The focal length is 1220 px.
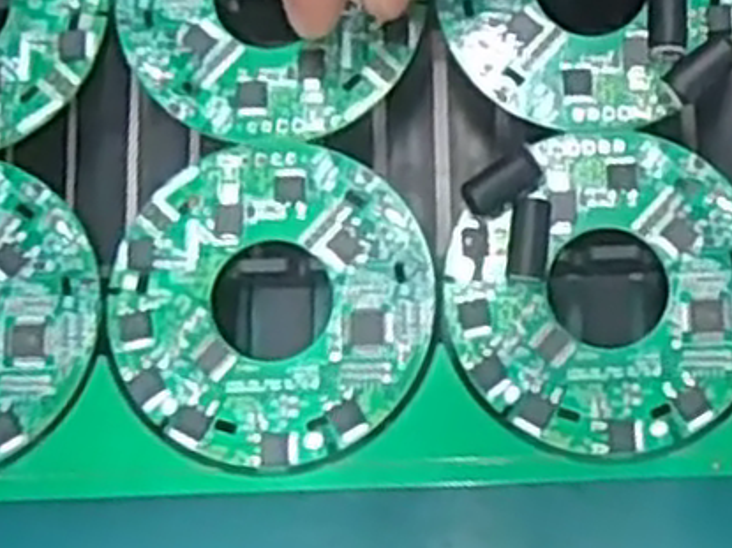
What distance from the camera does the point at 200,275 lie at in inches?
10.52

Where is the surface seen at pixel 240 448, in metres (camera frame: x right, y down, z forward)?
(-0.026, 0.036, 0.260)

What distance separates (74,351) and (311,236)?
0.182 ft

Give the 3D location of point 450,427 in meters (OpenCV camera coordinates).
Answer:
(0.018, 0.032, 0.256)

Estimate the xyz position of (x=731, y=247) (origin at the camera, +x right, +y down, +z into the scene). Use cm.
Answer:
(7.8, -0.6, 25.5)

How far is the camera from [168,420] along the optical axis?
262mm

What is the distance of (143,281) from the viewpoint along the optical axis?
0.879 feet

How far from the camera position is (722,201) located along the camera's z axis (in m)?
0.257

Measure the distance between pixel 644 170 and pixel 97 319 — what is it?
12.2cm

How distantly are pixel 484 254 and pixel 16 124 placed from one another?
0.107 m

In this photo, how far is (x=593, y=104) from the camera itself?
0.862 feet

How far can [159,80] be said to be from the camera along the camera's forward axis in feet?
0.898

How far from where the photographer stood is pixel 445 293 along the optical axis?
0.854ft

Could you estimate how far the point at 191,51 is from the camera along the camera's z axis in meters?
0.274

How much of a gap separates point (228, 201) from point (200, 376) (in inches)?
1.49

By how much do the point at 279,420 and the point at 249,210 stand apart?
46mm

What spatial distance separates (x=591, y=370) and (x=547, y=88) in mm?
62

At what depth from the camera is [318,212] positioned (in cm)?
26.6
